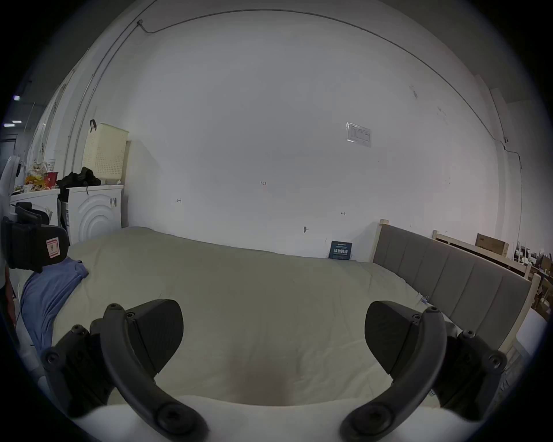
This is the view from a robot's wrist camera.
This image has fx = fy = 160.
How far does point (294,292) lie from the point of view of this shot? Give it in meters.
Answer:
about 0.635 m
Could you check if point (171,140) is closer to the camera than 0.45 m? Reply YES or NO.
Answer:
NO
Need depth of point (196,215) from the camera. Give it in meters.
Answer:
about 1.136 m
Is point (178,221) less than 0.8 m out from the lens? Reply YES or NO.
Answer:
NO
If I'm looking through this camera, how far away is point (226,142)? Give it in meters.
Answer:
about 1.058 m
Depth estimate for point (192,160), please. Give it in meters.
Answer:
about 1.073 m
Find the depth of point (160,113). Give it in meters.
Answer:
about 0.991 m
